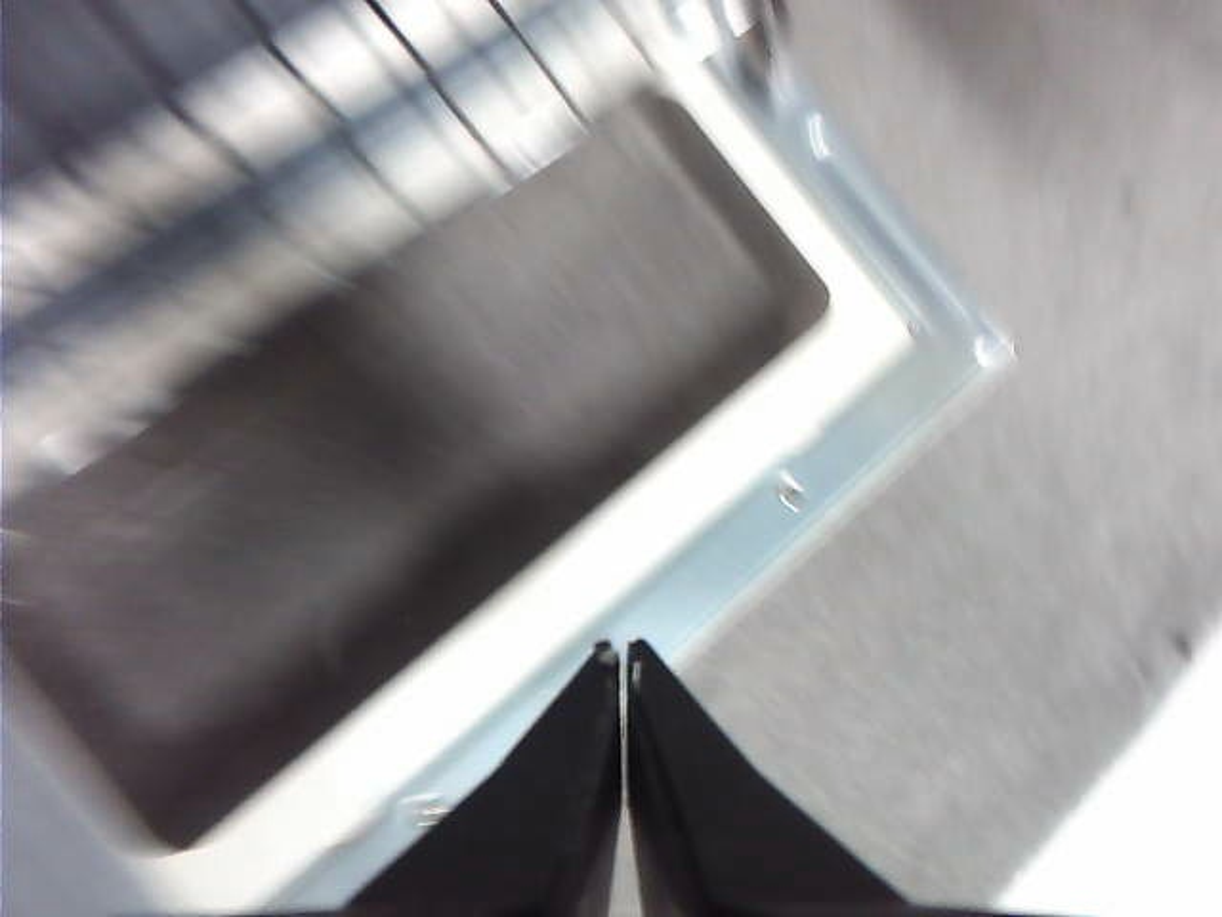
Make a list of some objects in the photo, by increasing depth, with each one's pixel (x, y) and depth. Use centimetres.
- metal wire rack: [182, 178]; 22.5 cm
- white rectangular frame: [768, 472]; 23.5 cm

